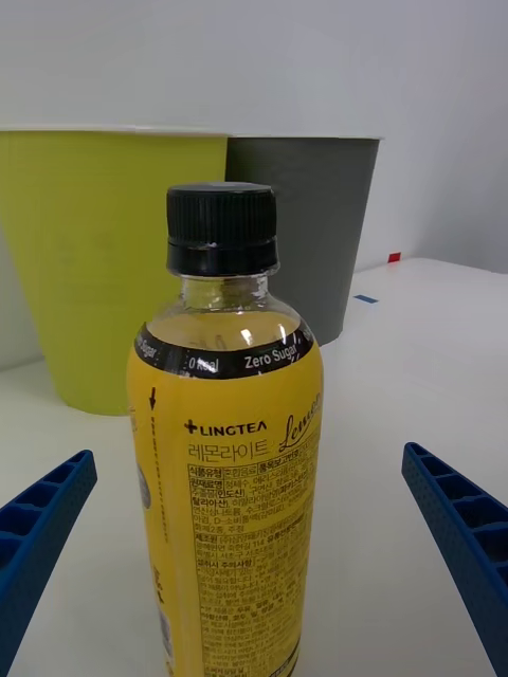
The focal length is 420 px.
The photo places the gray bin seen at 311,229 at a depth of 16.7 inches.
Relative to the camera, the light green bin seen at 100,264 sits at a depth of 11.9 inches.
Between the spot at pixel 479,23 and the stubby PET bottle seen at 227,465, the one that lies farther from the camera is the spot at pixel 479,23.
Measured from the camera, the farther of the spot at pixel 445,474 and the spot at pixel 113,234 is the spot at pixel 113,234.
The camera sees the spot at pixel 178,55 at a depth of 17.9 inches.
Comparing the spot at pixel 340,659 with the spot at pixel 411,507, the object at greater depth is the spot at pixel 411,507.
Seen from the camera, the spot at pixel 90,535 lies at a depth of 10.1 inches.
